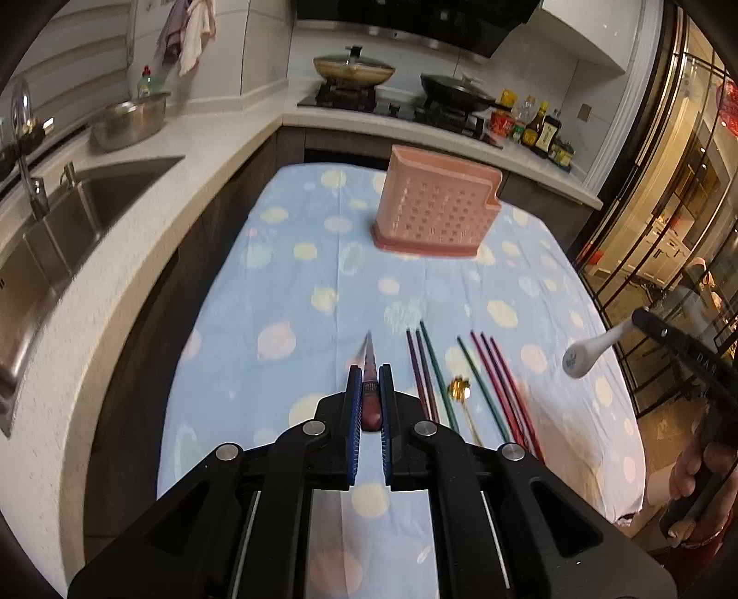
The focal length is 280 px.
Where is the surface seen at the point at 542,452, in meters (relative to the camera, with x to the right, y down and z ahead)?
(0.205, 0.183, 0.256)

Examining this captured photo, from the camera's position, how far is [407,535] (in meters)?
0.187

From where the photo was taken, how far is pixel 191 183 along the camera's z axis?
365 millimetres

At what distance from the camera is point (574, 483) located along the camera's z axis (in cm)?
22.8

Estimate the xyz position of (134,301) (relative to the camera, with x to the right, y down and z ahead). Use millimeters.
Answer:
(-265, 2, 239)

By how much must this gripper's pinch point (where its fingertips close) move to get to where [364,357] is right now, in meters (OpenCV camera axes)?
(-0.006, 0.028, 0.169)

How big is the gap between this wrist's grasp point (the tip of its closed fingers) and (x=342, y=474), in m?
0.075

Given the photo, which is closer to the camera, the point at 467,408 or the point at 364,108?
the point at 467,408

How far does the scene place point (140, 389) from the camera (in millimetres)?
254

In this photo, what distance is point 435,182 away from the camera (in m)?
0.339

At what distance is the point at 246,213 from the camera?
25.04 inches

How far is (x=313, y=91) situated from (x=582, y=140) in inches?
51.49

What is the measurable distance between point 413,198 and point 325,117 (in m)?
0.577

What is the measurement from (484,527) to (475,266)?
1.487ft

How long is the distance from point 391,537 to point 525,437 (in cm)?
19.0

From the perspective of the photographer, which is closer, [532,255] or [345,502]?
[345,502]

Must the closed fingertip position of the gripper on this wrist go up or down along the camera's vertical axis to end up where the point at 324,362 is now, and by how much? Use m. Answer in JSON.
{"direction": "down", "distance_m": 0.032}

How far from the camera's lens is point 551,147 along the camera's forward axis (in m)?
1.016

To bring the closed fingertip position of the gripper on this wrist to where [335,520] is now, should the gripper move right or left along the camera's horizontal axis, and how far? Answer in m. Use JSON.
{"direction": "left", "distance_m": 0.029}

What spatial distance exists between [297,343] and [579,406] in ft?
1.285

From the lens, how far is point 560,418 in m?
0.289

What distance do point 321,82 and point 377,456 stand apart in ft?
4.794

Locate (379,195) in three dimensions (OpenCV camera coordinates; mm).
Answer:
(19, -204, 530)

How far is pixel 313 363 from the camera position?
0.285 meters

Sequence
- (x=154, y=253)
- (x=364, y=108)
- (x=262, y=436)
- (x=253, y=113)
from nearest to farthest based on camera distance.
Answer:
(x=262, y=436) < (x=154, y=253) < (x=253, y=113) < (x=364, y=108)

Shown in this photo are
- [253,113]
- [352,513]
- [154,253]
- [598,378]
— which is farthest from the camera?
[253,113]

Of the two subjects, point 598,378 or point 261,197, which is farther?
point 261,197
